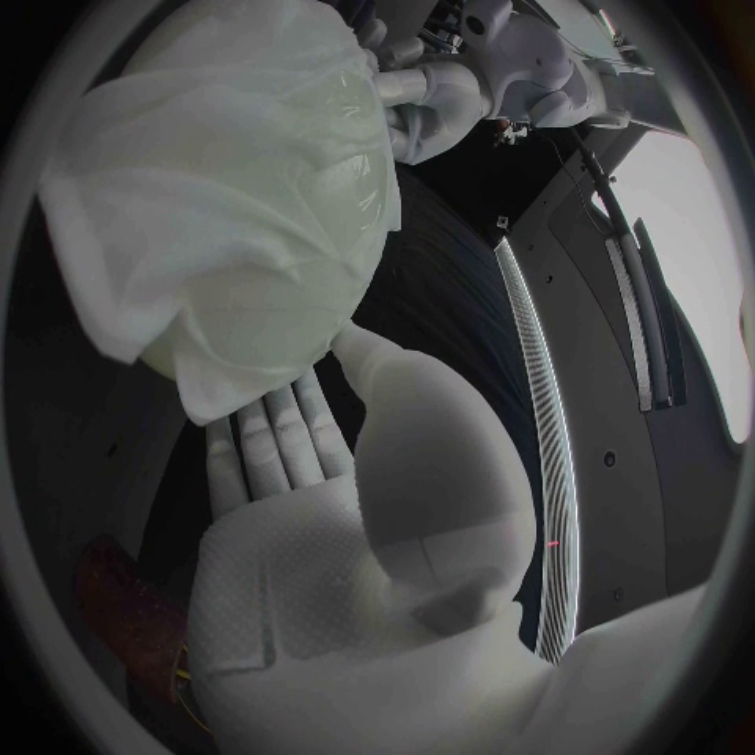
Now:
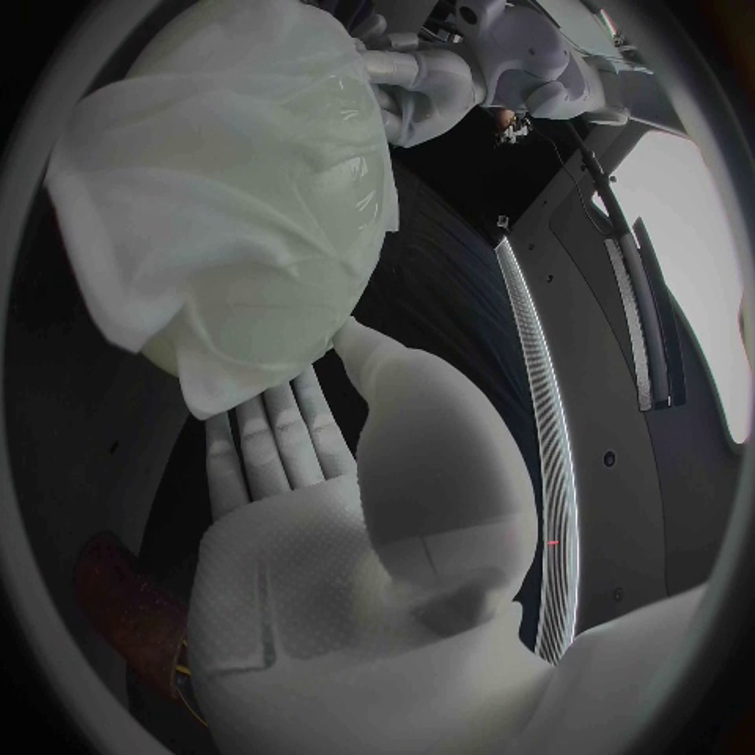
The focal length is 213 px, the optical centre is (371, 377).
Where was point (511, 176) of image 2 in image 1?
[511, 177]
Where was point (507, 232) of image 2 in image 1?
[506, 232]
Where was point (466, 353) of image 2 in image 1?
[466, 354]
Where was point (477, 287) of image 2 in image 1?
[477, 288]
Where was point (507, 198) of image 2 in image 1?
[506, 199]
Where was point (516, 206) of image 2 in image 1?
[516, 207]
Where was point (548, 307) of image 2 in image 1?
[547, 308]
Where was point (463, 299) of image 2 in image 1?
[463, 300]
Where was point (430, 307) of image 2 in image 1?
[430, 308]
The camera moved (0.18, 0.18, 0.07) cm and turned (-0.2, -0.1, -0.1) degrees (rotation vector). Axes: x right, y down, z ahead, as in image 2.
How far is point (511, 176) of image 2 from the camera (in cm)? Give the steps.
Match in image 1: (511, 177)
Lens distortion: too large to triangulate
Depth ≈ 173.9 cm
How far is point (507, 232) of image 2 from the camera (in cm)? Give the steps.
Match in image 1: (506, 232)
Lens distortion: too large to triangulate
Depth ≈ 218.4 cm
